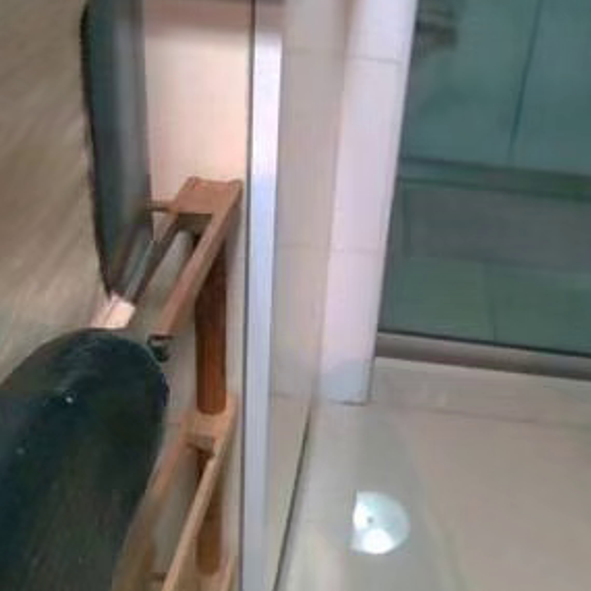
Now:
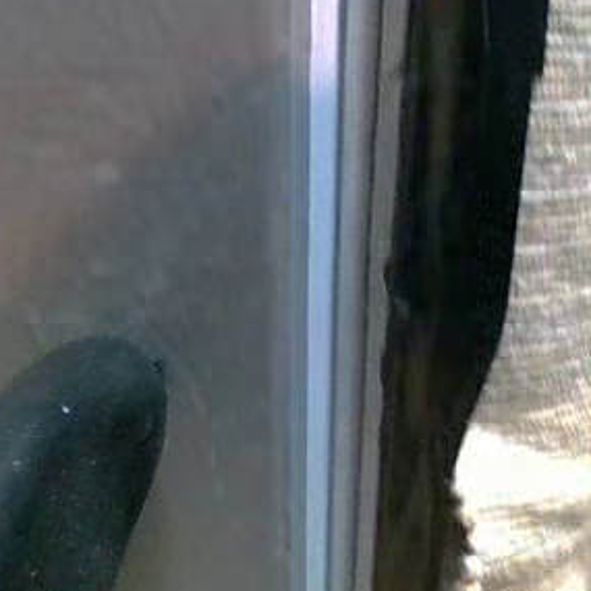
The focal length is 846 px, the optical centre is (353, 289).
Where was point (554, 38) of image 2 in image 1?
out of view
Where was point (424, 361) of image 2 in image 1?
out of view
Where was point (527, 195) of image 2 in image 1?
out of view
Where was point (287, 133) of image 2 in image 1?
out of view
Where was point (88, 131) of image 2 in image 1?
out of view
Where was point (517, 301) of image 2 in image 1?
out of view
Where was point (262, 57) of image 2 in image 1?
out of view
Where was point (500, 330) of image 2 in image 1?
out of view
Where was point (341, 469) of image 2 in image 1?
out of view
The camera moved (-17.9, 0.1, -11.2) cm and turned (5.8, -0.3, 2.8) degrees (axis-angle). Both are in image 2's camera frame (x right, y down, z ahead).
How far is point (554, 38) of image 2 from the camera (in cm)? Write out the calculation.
Same point in image 1: out of view, so can't triangulate
Estimated depth ≈ 7.7 cm
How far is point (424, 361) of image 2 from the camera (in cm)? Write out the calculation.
Same point in image 1: out of view, so can't triangulate
Estimated depth ≈ 9.3 cm
